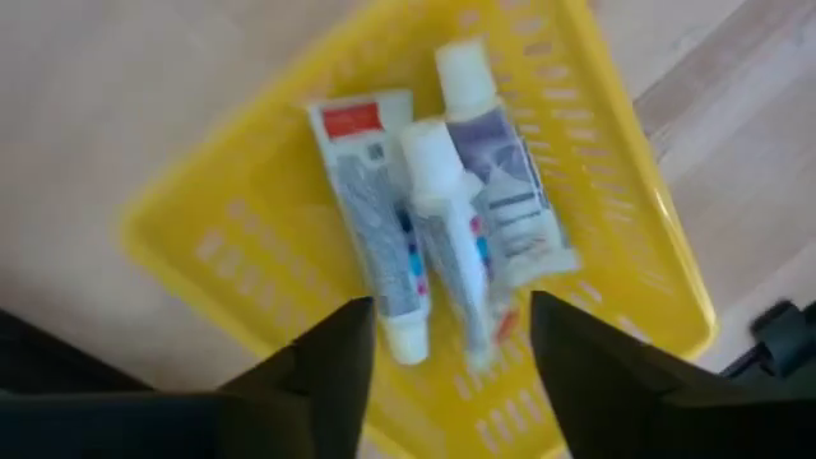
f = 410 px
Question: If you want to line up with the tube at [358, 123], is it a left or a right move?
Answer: left

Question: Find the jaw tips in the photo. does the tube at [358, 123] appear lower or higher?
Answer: higher

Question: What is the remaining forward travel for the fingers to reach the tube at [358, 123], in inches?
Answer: 1.5

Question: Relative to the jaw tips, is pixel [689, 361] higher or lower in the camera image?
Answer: lower

